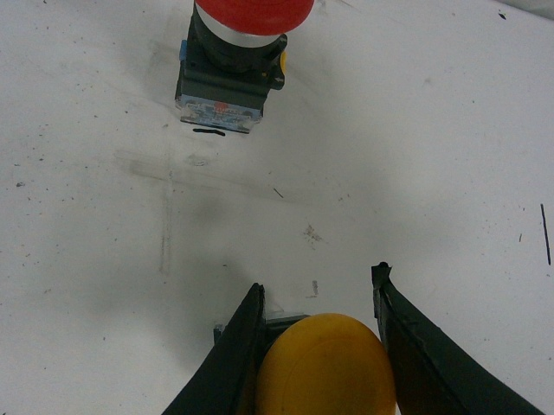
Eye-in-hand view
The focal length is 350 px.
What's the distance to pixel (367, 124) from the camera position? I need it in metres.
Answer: 0.184 m, roughly.
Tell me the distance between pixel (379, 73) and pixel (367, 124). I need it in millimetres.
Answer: About 33 mm.
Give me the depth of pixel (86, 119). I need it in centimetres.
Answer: Somewhere near 14.3 cm.
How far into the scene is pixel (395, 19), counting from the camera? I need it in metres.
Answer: It's roughly 0.205 m from the lens.
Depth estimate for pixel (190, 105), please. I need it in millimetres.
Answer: Estimated at 139 mm.
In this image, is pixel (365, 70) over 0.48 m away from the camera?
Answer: no
